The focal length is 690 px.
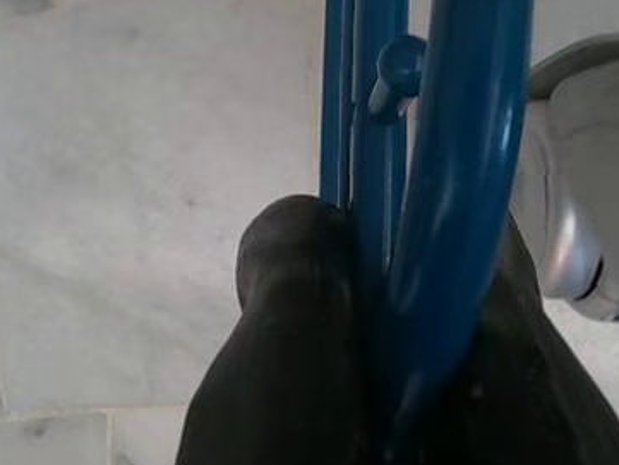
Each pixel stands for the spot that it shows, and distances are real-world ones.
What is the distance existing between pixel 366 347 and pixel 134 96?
626mm

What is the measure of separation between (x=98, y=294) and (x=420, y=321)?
0.70 meters

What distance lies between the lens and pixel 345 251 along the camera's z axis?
0.08 meters

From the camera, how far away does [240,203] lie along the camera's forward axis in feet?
2.25

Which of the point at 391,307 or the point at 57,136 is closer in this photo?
the point at 391,307

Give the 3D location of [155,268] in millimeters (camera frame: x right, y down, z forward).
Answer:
(-159, 37, 715)

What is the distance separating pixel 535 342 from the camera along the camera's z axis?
6.5 centimetres

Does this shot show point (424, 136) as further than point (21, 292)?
No

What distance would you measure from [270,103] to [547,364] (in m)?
0.61

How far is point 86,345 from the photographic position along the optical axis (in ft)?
2.42

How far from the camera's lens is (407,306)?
6.3 cm

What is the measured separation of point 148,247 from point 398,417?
2.189 ft

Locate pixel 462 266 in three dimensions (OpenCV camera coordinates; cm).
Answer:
(1.3, 0.3, 6.0)

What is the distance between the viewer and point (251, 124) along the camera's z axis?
66.2cm

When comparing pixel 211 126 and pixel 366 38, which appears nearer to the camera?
pixel 366 38

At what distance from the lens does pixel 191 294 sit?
0.72 m

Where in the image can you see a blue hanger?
(460,117)

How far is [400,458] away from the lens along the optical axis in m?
0.07
